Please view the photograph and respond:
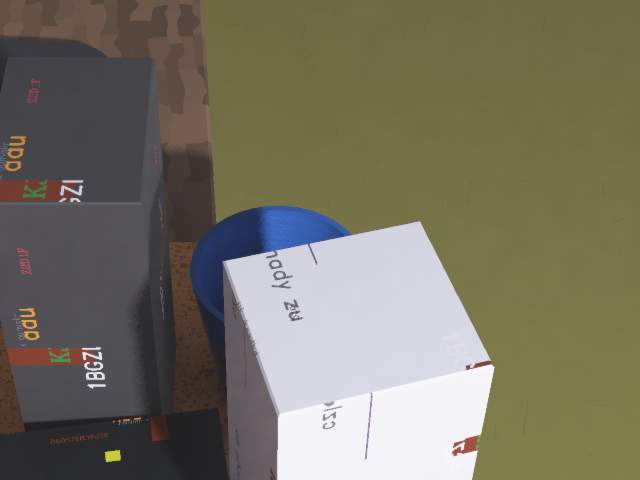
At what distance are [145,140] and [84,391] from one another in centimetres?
11.7

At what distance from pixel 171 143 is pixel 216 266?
17.0 cm

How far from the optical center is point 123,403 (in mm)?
547

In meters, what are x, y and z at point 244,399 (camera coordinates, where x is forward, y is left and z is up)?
(0.448, 0.026, -0.054)

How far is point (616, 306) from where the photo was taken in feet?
5.340

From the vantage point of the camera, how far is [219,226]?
0.597 m

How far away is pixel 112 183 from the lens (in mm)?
470

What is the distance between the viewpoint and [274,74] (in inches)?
75.73

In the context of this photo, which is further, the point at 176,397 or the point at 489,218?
the point at 489,218

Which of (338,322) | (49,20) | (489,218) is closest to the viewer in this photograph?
(338,322)

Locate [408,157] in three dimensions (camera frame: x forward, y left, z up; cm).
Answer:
(180.7, -12.2, 11.3)

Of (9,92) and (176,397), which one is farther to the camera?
(176,397)

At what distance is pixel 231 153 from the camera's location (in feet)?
5.911

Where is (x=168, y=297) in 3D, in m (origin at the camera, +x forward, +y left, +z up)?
(0.596, 0.069, -0.026)

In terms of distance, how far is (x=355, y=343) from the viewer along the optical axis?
1.348ft

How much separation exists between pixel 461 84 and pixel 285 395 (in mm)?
1564

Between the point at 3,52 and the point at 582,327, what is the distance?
0.982 meters

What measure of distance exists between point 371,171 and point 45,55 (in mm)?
1021

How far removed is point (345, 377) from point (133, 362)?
0.495ft

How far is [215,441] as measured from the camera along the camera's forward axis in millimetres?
542

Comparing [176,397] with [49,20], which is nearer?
[176,397]

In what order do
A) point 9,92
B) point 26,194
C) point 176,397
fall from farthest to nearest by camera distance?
point 176,397, point 9,92, point 26,194

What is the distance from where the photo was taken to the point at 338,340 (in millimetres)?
412
